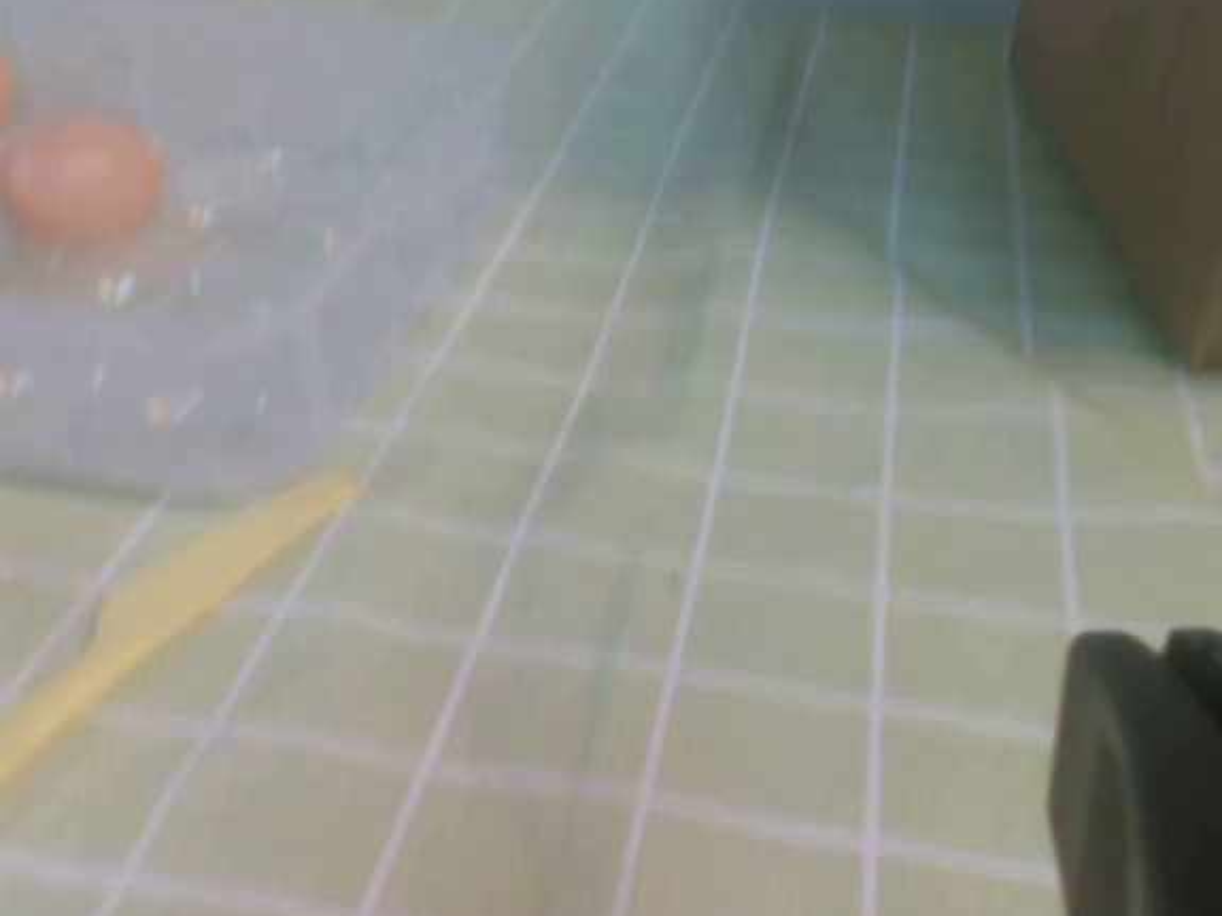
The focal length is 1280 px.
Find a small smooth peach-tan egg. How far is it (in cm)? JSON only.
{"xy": [81, 179], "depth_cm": 42.4}
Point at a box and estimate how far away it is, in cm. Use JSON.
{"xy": [1193, 81], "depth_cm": 41.7}
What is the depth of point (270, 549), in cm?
32.8
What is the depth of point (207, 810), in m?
0.265
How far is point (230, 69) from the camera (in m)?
0.511
